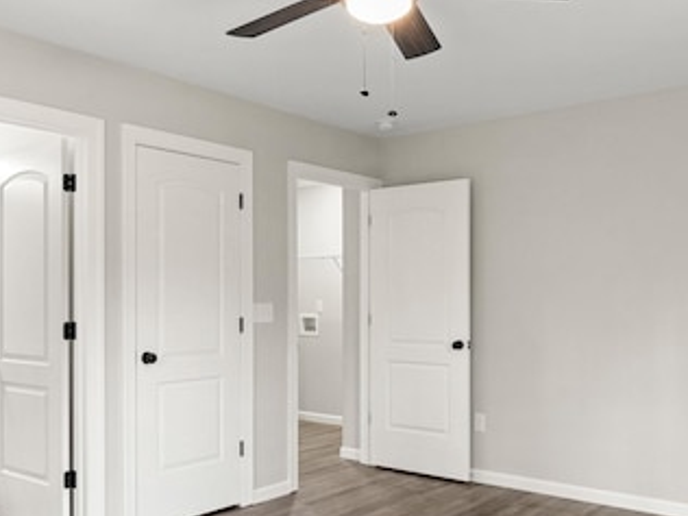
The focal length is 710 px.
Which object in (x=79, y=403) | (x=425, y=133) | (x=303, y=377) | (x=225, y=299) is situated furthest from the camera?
(x=303, y=377)

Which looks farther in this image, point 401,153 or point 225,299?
point 401,153

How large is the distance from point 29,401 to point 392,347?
246cm

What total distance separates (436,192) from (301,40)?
1848 mm

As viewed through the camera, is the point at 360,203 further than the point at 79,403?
Yes

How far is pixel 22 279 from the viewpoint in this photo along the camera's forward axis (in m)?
3.92

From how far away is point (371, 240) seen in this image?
5.33 meters

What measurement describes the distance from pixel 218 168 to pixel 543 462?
2.77 meters

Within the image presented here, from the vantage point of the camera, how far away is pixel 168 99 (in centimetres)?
403

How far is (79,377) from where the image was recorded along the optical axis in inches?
140

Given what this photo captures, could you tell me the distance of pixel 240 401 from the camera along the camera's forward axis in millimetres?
4292

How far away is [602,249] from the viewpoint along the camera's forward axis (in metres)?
4.37

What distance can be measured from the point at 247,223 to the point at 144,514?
1777 mm

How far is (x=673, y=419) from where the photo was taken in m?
3.99

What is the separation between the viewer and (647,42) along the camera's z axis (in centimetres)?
343

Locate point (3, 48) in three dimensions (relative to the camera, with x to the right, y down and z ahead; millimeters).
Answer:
(-1525, -925, 3356)

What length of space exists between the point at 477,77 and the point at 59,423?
2.88 meters

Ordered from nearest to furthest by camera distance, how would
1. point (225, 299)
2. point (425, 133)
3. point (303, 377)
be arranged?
point (225, 299)
point (425, 133)
point (303, 377)

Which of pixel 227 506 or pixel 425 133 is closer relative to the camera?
pixel 227 506

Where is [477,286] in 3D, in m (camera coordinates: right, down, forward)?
(0.94, 0.21, 4.91)

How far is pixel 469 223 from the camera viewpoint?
4881 mm

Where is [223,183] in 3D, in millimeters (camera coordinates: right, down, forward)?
(-706, -423, 4270)

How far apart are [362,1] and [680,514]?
336 centimetres
